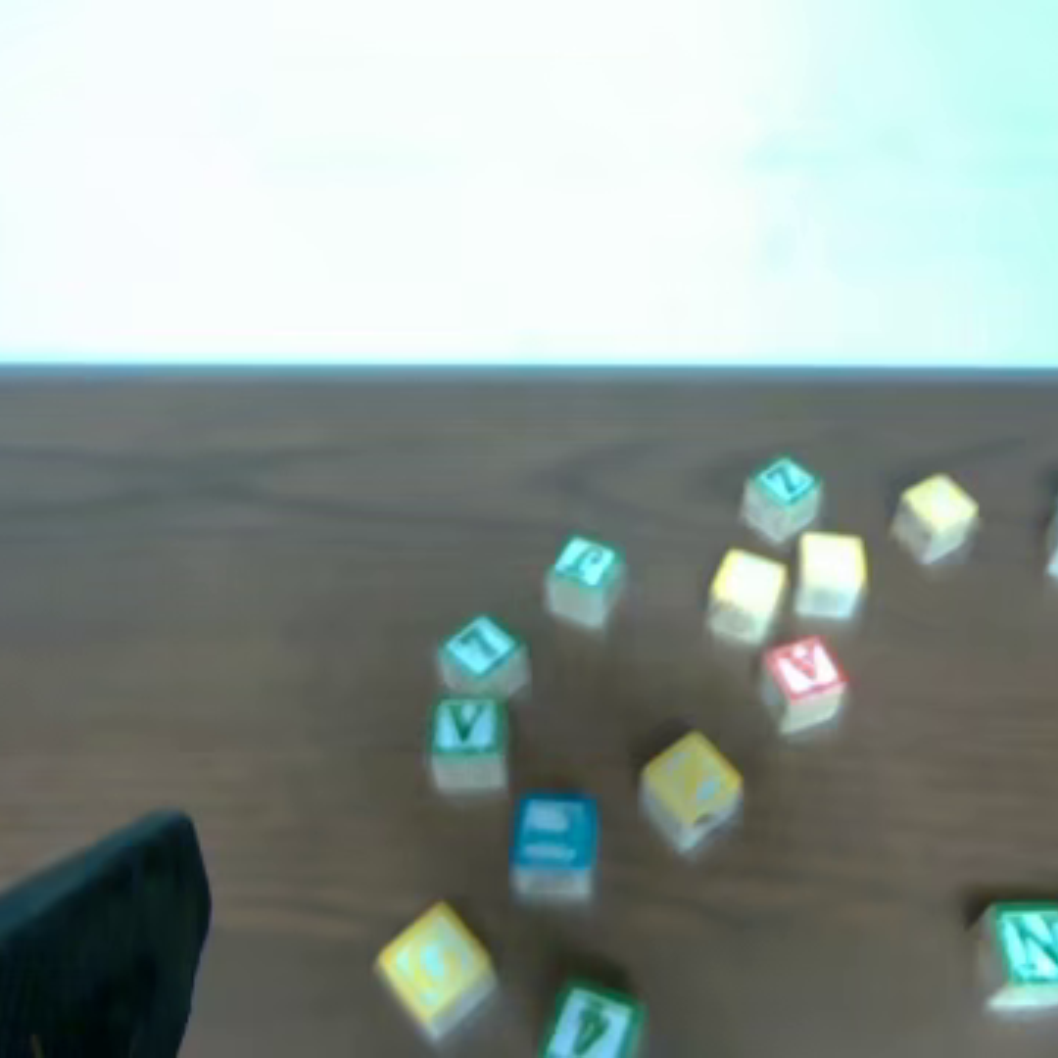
Prompt: If sunlight bounced off a mirror at the yellow-topped cube at (436, 968) and landed on the plain yellow cube at (830, 598), which way in the frame would the reflected light travel, left or right? Answer in JSON.
Response: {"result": "right"}

Prompt: Scanning the image from left to right, is the green block at (468, 718) passed before the yellow-edged cube at (750, 577)? Answer in JSON.
Response: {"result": "yes"}

Prompt: Which should a helper touch first if told to work through the objects from right to left in this photo, the yellow-topped cube at (436, 968) or the plain yellow cube at (830, 598)? Answer in JSON.
Response: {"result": "the plain yellow cube"}

Prompt: Which way should the yellow-edged cube at (750, 577) slide to reach the nearer side edge of the photo, left or right? Answer in JSON.
Response: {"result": "right"}

